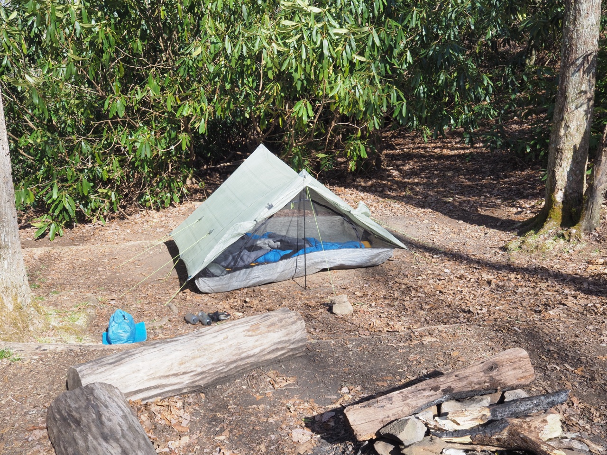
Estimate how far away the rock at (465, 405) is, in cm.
322.7
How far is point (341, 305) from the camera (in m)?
5.684
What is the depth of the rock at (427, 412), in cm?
313.3
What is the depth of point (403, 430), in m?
2.936
